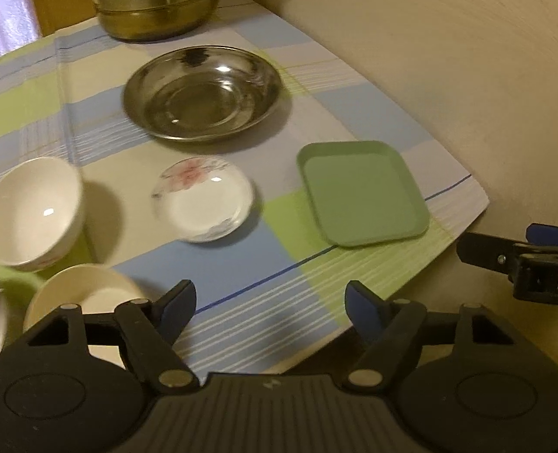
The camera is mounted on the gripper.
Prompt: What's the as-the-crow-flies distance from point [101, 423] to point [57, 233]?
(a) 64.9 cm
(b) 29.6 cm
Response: (b) 29.6 cm

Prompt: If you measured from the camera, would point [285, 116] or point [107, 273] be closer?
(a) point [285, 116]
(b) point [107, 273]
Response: (b) point [107, 273]

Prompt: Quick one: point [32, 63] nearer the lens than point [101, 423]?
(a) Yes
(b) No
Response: (b) No

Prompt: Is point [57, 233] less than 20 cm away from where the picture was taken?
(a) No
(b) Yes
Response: (a) No

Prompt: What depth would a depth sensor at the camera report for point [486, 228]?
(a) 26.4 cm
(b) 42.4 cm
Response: (b) 42.4 cm

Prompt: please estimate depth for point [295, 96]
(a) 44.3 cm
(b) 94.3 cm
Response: (a) 44.3 cm

